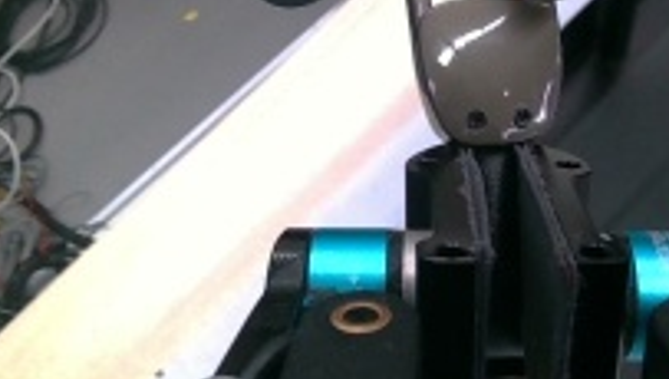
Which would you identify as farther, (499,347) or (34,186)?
(34,186)

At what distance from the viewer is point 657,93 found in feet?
0.888

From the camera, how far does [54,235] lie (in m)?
1.138

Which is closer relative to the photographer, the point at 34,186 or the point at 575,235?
the point at 575,235

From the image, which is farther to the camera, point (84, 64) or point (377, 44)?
point (84, 64)

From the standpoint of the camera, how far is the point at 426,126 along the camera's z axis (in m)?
0.308

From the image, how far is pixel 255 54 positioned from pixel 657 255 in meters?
1.126

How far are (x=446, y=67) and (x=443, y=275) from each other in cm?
5.0

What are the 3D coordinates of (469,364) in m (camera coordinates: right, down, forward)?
(0.016, 0.020, 0.082)

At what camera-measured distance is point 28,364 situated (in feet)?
1.099

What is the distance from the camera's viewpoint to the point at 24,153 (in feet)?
4.046

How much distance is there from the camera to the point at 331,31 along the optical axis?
358 mm

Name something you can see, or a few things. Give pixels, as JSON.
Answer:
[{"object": "keychain", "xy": [482, 24]}]

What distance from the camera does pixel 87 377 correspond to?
322 millimetres

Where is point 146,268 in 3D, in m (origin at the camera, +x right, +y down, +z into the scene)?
(-0.083, 0.035, 0.335)

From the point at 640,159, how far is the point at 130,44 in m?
1.127

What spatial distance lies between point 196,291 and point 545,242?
0.253m

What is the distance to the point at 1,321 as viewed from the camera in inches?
42.94
